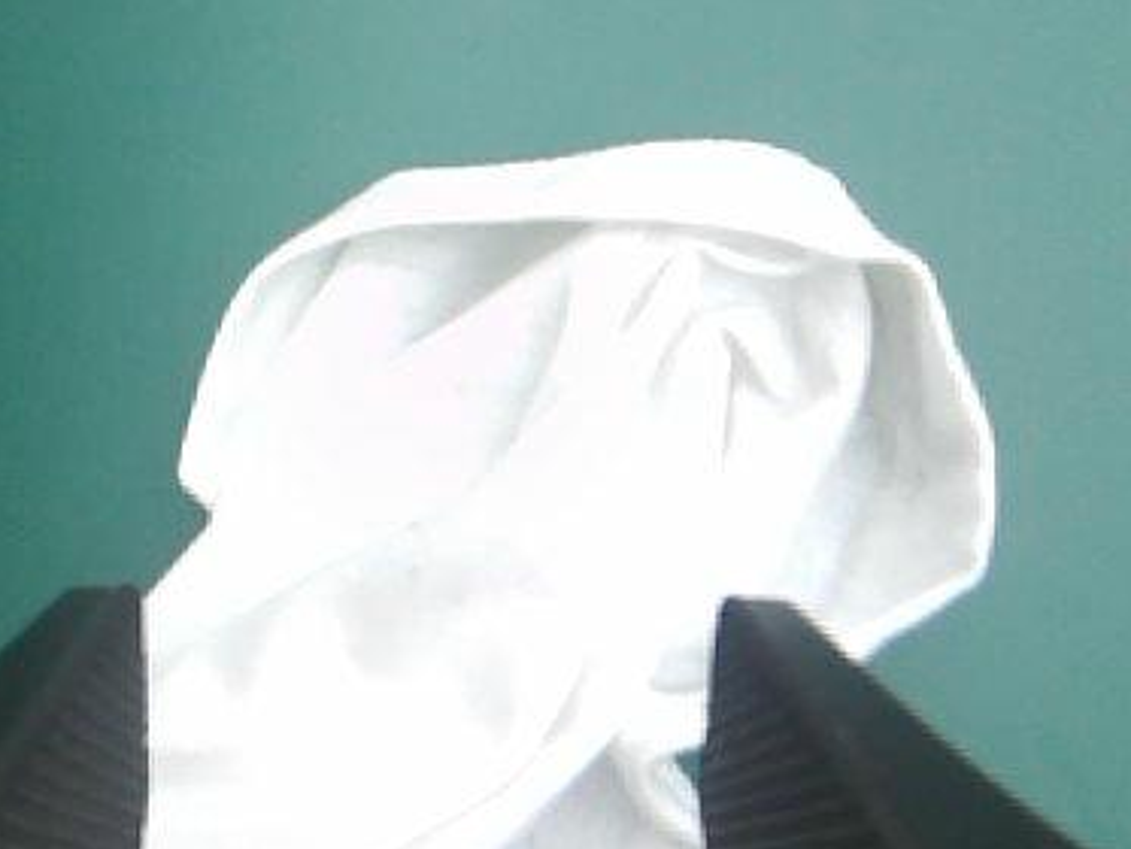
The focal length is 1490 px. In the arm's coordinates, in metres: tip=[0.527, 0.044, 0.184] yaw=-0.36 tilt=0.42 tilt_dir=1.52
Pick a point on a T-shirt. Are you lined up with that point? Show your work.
T-shirt: pixel (565, 410)
Going straight down, the gripper lands at: (501, 556)
Offset right in the picture ≈ 0.009 m
Offset up in the picture ≈ 0.022 m
Picture right, in the arm's axes = (cos(yaw), sin(yaw)) = (cos(-0.36), sin(-0.36)) = (0.936, -0.352)
Picture up, in the arm's axes = (-sin(yaw), cos(yaw)) = (0.352, 0.936)
Move = offset right * picture right + offset up * picture up = 0.009 * (0.936, -0.352) + 0.022 * (0.352, 0.936) = (0.016, 0.017) m
New position = tip + move = (0.527, 0.044) + (0.016, 0.017) = (0.543, 0.061) m
Distance to move = sqrt(0.016^2 + 0.017^2) = 0.023 m
Lined up (within 0.02 m)? 0.023 >= 0.02, so no
